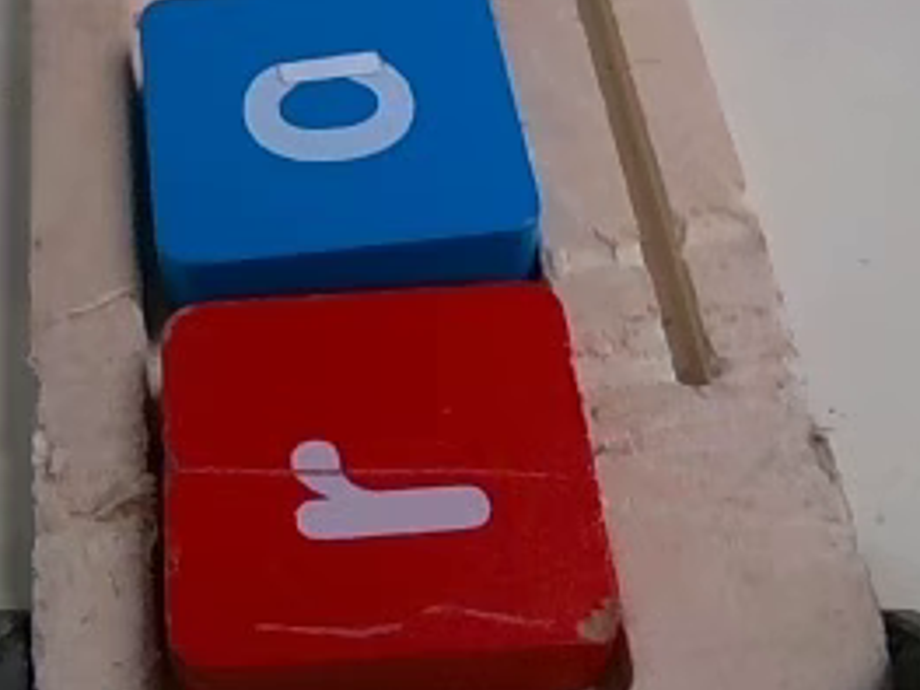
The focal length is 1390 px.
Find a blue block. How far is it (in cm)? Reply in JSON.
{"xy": [337, 148], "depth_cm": 10.7}
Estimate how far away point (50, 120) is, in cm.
12.0
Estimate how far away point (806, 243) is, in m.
0.12
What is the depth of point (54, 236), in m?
0.11
